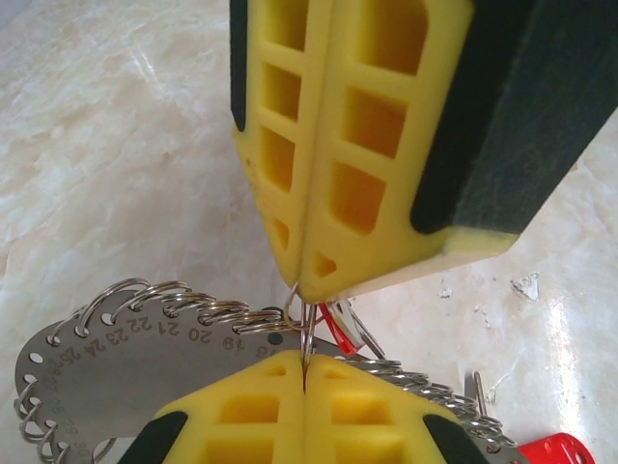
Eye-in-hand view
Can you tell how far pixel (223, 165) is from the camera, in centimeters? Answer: I'd estimate 29.1 cm.
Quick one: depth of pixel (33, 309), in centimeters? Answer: It's about 24.7 cm away.
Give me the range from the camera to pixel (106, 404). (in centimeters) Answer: 11.5 cm.
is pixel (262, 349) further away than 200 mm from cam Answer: no
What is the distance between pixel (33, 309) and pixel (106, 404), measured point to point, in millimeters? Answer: Looks like 176 mm.
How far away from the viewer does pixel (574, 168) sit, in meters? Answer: Estimated at 0.240 m.
